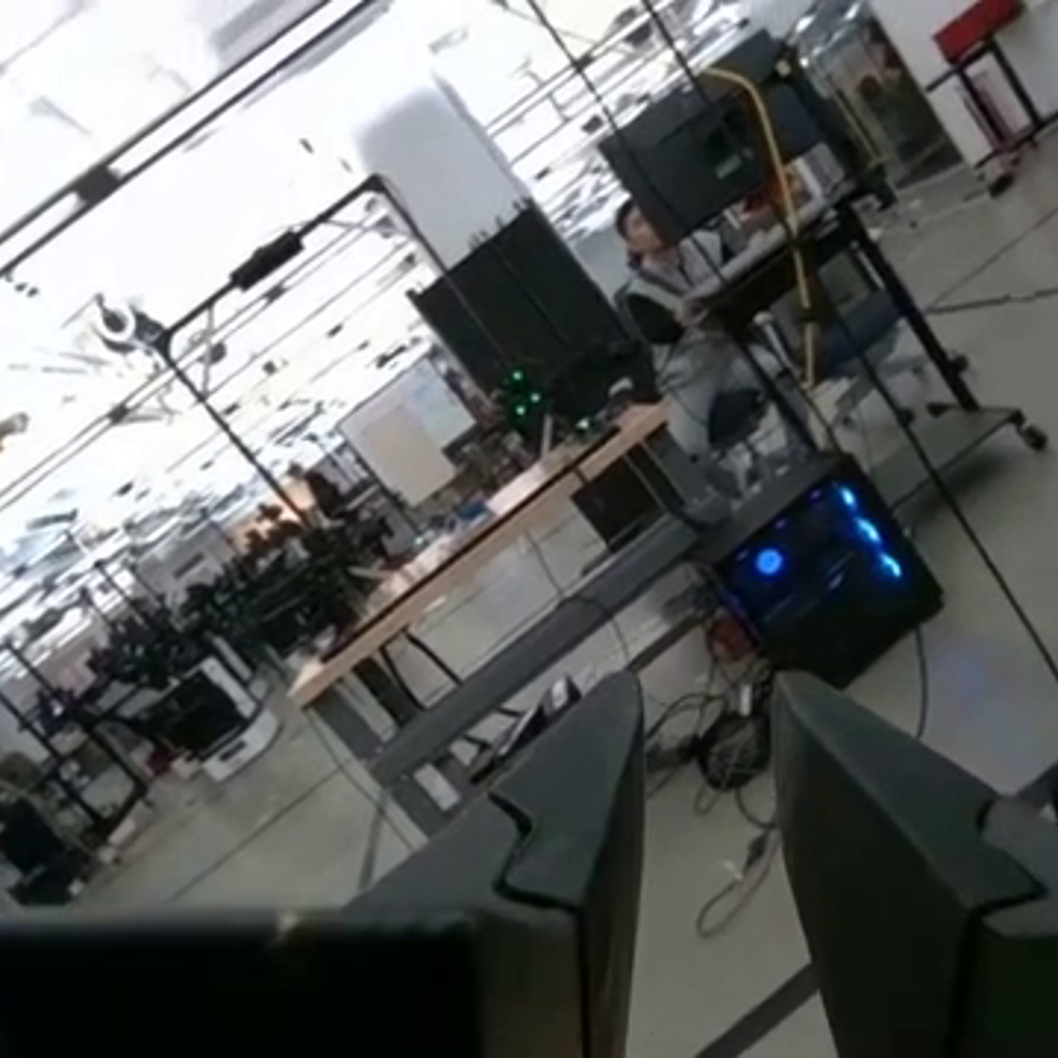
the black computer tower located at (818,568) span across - 47.3 centimeters.
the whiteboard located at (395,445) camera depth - 258.4 centimeters.
